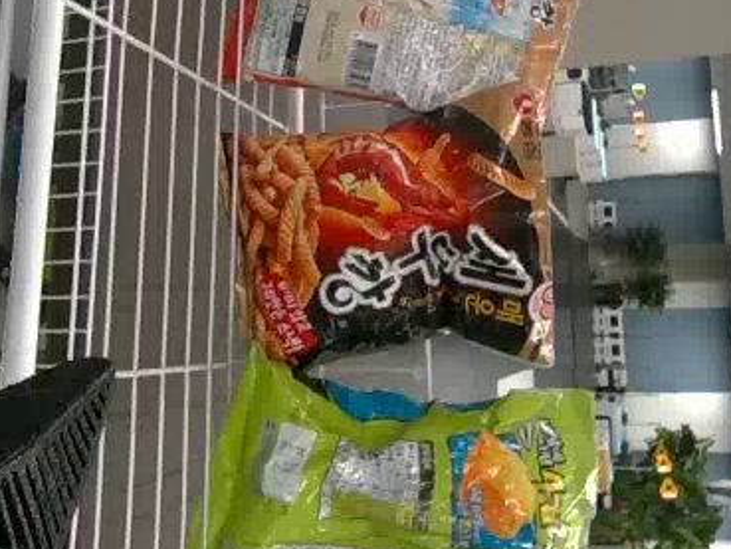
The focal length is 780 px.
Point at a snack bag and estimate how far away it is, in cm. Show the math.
Position in the image: (385, 524)
Edges: (210, 491), (587, 539)
Apparent size = √((587 − 210)² + (539 − 491)²) = 380 px
Actual size ≈ 22.6 cm
Depth = focal length × actual size ÷ apparent size = 780 × 22.6 ÷ 380 = 46.4 cm
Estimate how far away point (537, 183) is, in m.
0.468
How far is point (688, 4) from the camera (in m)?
1.850
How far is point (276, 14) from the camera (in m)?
0.496
